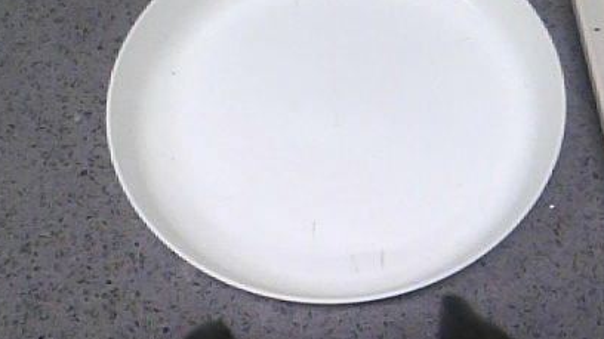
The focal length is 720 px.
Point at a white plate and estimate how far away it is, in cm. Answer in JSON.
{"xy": [338, 111], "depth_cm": 31.1}
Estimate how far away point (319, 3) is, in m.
0.34
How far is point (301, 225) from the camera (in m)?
0.29
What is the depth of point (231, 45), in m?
0.33
